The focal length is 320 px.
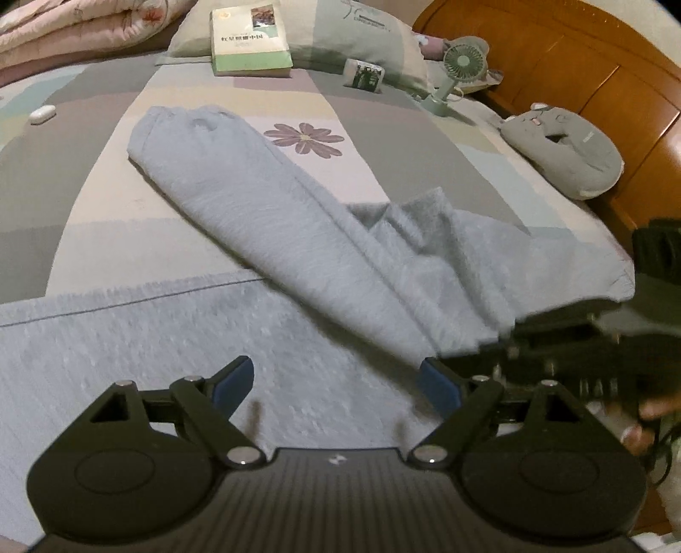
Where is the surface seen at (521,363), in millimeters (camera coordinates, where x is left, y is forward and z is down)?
(-93, 138, 39)

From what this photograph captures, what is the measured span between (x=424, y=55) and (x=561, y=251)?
89.1 cm

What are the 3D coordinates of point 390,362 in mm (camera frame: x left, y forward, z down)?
(-38, 222, 55)

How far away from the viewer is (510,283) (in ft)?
1.037

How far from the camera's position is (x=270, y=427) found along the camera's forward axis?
0.174 metres

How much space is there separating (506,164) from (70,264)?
75.0cm

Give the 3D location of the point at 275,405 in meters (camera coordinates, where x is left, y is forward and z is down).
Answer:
(0.038, 0.183, 0.073)

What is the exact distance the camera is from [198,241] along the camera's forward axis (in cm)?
24.4

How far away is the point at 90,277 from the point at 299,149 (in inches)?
11.25

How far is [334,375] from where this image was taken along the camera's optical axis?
205mm

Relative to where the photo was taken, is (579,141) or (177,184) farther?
(579,141)

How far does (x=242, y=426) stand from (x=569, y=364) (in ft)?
0.588

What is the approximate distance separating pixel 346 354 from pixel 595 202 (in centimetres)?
87.2

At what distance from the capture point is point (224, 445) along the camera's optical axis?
0.207 ft

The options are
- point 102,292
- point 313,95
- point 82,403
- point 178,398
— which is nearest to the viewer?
point 178,398

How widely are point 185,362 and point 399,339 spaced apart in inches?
5.51

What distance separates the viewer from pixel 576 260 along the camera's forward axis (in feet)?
1.271

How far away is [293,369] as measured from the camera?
0.658 ft

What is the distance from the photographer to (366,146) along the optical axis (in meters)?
0.425

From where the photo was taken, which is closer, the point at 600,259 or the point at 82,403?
the point at 82,403

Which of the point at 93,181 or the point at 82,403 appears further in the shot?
the point at 93,181

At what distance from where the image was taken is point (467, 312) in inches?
10.45

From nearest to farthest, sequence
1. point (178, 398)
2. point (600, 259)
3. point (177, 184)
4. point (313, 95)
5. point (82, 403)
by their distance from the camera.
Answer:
point (178, 398) → point (82, 403) → point (177, 184) → point (600, 259) → point (313, 95)
